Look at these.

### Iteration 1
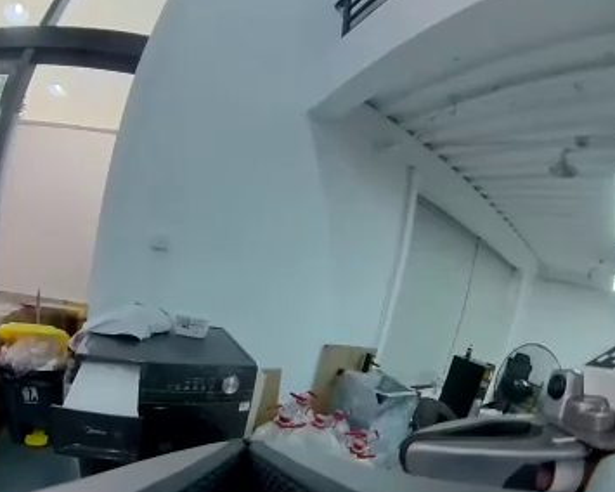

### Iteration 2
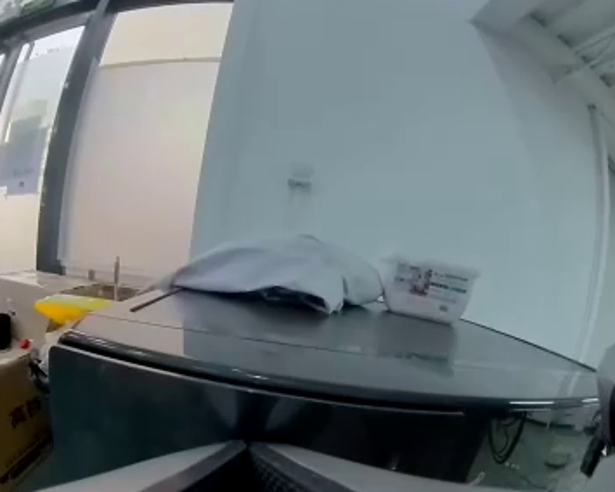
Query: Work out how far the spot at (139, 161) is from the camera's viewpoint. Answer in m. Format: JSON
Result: {"answer_m": 1.17}
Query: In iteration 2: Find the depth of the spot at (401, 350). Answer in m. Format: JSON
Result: {"answer_m": 0.17}
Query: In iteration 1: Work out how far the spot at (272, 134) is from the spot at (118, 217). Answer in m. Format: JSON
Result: {"answer_m": 1.11}
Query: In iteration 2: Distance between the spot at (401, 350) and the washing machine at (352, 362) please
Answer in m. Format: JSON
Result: {"answer_m": 0.06}
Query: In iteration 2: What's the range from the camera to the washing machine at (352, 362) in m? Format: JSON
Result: {"answer_m": 0.13}
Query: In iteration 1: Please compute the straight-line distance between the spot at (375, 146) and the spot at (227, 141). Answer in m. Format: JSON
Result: {"answer_m": 1.25}
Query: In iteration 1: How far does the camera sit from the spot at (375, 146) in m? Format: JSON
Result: {"answer_m": 2.29}
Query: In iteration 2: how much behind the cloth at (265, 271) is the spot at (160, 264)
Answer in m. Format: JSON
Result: {"answer_m": 0.88}
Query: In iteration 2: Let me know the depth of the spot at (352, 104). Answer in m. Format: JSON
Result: {"answer_m": 1.04}
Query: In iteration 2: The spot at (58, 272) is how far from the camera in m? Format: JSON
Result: {"answer_m": 1.01}
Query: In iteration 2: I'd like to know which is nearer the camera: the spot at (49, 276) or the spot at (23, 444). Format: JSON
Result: {"answer": "spot at (23, 444)"}
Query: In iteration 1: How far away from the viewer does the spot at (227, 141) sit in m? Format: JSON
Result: {"answer_m": 1.61}
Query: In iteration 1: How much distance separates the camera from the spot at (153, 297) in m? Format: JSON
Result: {"answer_m": 1.32}
